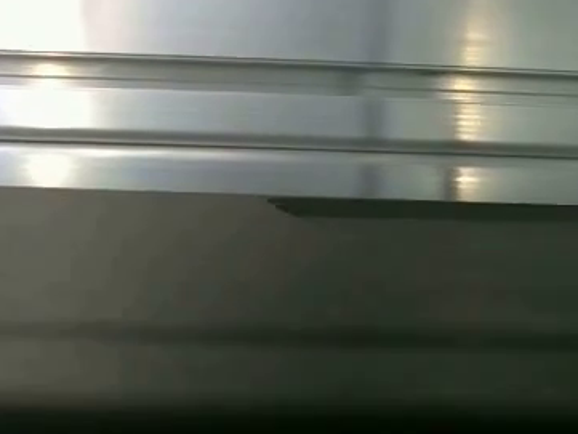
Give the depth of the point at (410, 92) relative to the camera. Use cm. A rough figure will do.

19 centimeters

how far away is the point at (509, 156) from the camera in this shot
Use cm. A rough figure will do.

20 centimeters

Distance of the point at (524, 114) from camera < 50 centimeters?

yes

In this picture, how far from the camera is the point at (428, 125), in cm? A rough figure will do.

20 centimeters

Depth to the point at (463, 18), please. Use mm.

188 millimeters

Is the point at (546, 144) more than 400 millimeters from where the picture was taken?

no

